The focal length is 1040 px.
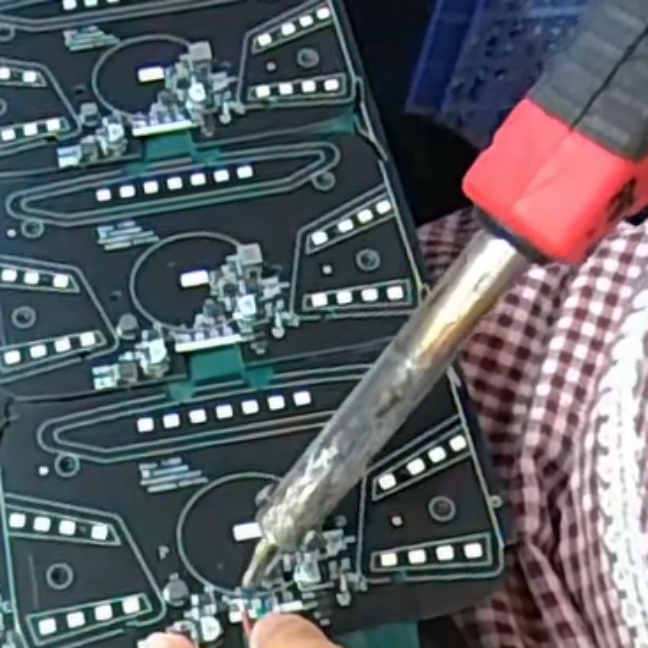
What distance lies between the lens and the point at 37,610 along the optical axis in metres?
0.261

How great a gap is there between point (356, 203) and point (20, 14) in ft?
0.444

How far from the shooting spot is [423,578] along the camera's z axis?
27.7 cm

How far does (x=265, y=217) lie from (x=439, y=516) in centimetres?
10.7

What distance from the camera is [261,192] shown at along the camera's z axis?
0.333 meters

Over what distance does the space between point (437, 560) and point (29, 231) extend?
0.156 metres

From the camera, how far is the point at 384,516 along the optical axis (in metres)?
0.283

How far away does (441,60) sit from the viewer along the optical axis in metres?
1.048

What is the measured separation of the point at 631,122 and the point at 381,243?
11.9 cm

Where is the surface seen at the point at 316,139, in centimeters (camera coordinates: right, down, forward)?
(-0.4, -5.8, 34.3)

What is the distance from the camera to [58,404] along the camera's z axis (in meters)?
0.289

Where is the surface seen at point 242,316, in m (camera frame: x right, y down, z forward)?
(-0.025, -0.002, 0.307)

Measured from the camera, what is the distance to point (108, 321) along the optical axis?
0.302m

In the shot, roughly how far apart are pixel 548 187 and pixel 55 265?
6.09 inches

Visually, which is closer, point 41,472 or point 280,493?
point 280,493

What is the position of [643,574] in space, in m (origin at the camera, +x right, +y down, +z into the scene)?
(0.103, 0.083, 0.354)

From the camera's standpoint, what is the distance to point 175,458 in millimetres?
284

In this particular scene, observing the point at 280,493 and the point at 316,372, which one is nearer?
the point at 280,493

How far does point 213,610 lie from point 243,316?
8.7 cm

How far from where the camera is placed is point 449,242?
54.3cm
